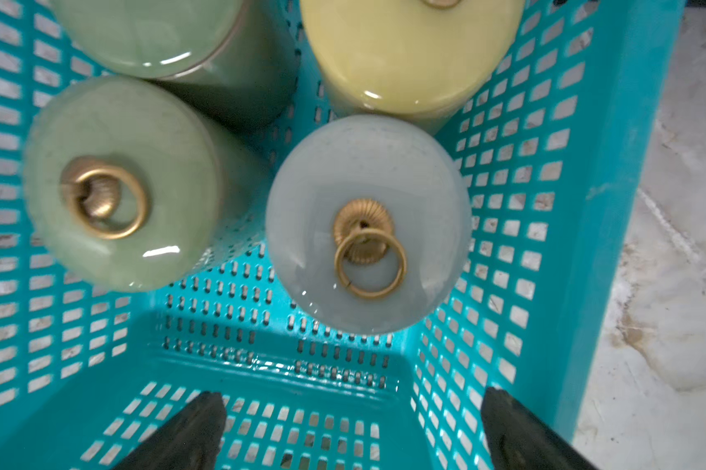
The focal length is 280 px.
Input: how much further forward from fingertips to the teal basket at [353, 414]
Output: 6.1 cm.
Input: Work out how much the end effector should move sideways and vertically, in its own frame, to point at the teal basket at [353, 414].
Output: Left 0.2 cm, down 9.4 cm.
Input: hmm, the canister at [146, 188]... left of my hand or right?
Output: Left.
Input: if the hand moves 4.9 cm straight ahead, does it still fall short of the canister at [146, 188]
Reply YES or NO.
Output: NO.
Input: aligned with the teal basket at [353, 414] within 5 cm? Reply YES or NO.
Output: NO.
